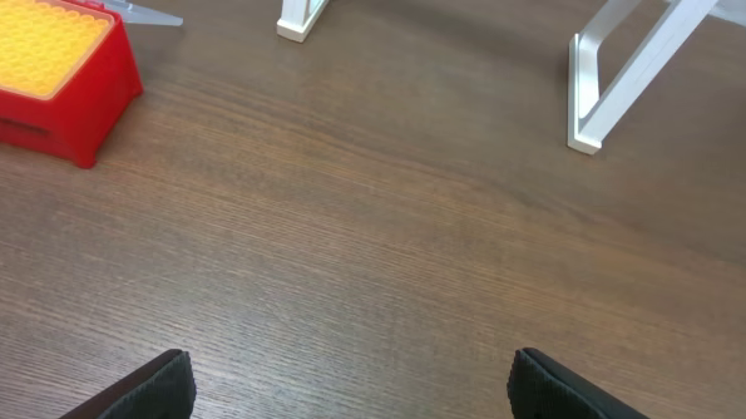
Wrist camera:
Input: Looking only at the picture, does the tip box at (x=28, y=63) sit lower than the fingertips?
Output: No.
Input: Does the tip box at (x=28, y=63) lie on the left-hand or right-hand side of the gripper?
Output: The lateral correction needed for the tip box at (x=28, y=63) is to the left.
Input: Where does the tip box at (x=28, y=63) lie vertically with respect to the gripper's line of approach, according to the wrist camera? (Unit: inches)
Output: The TCP, moving up or down in the tool frame to center on the tip box at (x=28, y=63), needs to go 1.9 inches up.
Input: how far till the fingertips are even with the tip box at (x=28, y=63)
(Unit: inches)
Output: The forward distance from the fingertips along the approach axis to the tip box at (x=28, y=63) is 7.0 inches.
